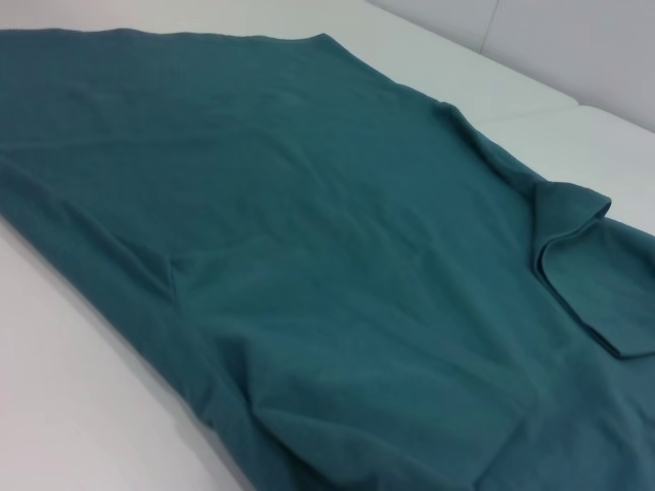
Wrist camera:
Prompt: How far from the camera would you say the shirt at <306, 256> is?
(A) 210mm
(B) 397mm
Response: (B) 397mm

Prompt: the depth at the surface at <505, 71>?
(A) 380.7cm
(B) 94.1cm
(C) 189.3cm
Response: (B) 94.1cm

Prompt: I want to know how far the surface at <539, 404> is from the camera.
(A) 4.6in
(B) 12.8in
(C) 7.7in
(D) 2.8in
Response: (B) 12.8in

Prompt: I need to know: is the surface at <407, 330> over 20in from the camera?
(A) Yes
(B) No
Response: (B) No

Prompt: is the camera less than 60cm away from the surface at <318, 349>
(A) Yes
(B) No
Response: (A) Yes

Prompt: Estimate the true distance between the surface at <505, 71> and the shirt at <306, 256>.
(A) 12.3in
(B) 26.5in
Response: (B) 26.5in

